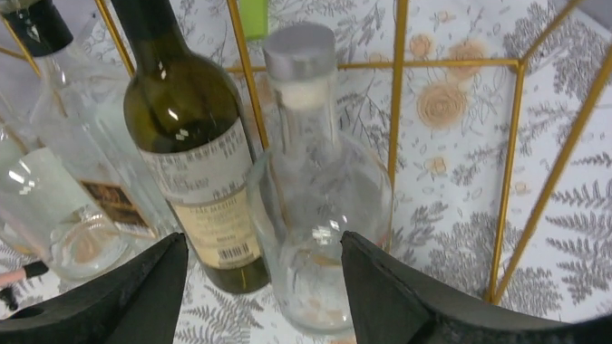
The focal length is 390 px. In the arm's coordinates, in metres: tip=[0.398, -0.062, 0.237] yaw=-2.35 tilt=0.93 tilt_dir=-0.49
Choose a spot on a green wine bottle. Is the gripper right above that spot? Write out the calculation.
Green wine bottle: at (183, 107)
Going straight down, the gripper lands at: (317, 225)
Offset right in the picture ≈ -0.069 m
Offset up in the picture ≈ 0.067 m
Picture right, in the arm's axes = (cos(yaw), sin(yaw)) = (cos(-2.35), sin(-2.35)) = (-0.703, -0.711)
Picture up, in the arm's axes = (-sin(yaw), cos(yaw)) = (0.711, -0.703)
Move = offset right · picture right + offset up · picture up = -0.069 · (-0.703, -0.711) + 0.067 · (0.711, -0.703) = (0.096, 0.002) m
Target = tip + move = (0.398, -0.062) + (0.096, 0.002) = (0.494, -0.060) m
Distance to move = √(0.096² + 0.002²) = 0.096 m
Lined up (within 0.02 m)? 0.096 ≥ 0.02, so no
